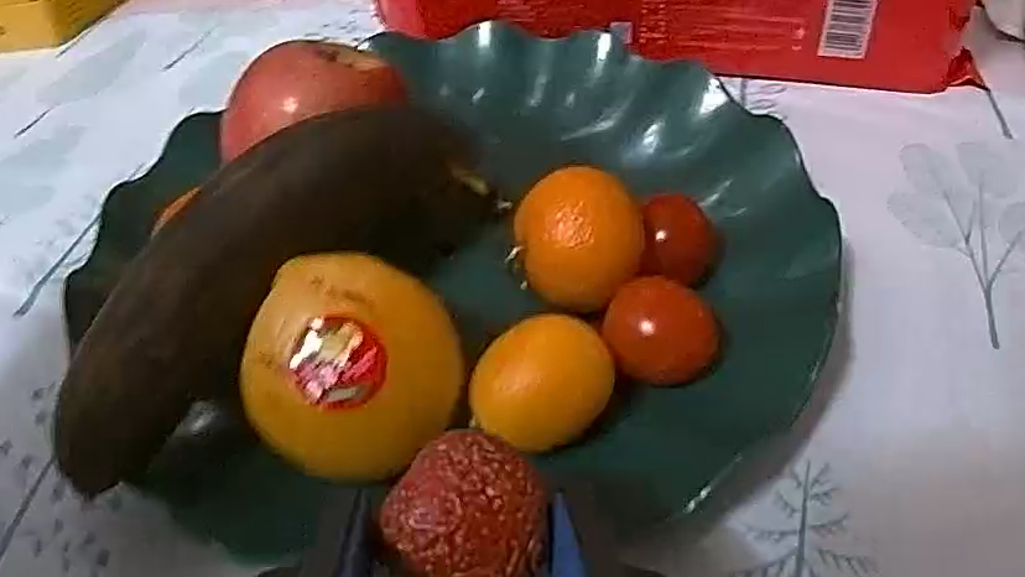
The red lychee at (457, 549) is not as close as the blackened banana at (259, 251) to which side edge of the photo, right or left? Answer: Left.
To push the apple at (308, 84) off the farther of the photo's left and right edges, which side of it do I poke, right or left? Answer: Left.
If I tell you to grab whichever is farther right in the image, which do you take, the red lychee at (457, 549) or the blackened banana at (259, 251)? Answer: The red lychee.
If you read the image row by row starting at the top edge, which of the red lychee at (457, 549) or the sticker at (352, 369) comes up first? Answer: The sticker.
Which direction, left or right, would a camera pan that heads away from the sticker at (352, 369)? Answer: Right.
